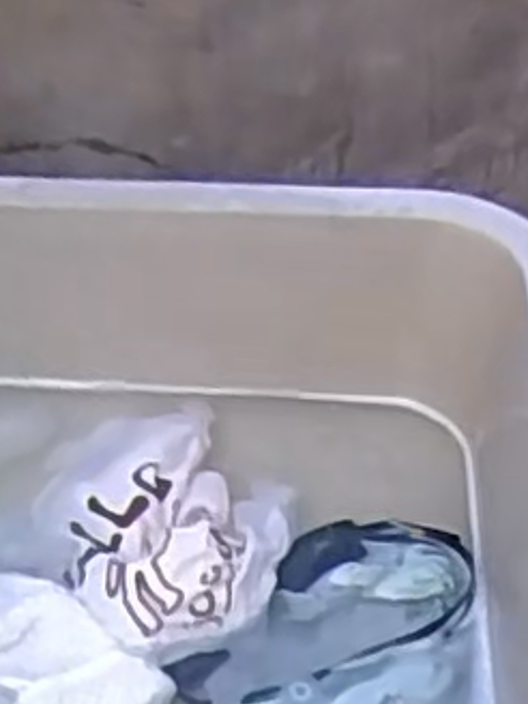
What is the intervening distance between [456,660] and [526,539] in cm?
12.1

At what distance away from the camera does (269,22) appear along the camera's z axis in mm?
1251

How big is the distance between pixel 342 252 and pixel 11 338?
22.7cm

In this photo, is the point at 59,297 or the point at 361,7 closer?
the point at 59,297

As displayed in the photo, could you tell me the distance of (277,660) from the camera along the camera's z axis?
2.446 ft

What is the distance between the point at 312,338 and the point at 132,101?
413mm

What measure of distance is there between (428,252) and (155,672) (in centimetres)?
29.9

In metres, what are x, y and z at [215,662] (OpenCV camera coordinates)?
(-0.027, 0.178, 0.739)

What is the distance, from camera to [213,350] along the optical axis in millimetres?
872

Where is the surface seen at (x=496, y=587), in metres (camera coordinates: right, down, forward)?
(0.141, 0.143, 0.795)

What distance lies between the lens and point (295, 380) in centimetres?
89.9

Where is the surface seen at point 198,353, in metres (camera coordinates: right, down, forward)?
(-0.043, 0.001, 0.873)

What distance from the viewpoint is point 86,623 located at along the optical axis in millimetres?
746

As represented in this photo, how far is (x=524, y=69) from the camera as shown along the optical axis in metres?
1.53

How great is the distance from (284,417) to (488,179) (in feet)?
2.44

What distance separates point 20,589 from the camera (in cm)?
76.5

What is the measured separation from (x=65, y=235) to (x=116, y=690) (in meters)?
0.29

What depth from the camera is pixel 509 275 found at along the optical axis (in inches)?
31.75

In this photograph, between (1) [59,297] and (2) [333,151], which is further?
(2) [333,151]

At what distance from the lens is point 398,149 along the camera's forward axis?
4.702 ft
